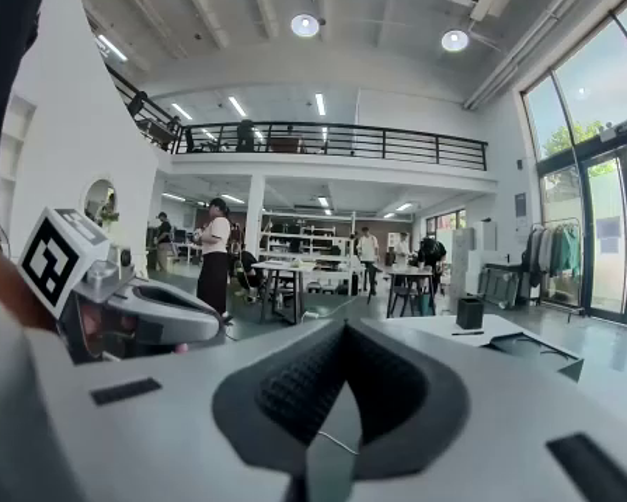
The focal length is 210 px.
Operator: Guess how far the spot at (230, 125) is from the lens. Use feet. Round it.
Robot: 14
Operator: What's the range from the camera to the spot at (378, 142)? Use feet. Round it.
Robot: 13
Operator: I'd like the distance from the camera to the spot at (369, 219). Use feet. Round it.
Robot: 19
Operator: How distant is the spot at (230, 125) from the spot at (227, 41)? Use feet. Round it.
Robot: 8
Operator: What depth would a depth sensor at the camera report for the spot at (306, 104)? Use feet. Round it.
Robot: 18
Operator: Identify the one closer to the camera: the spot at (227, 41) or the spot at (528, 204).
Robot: spot at (528, 204)
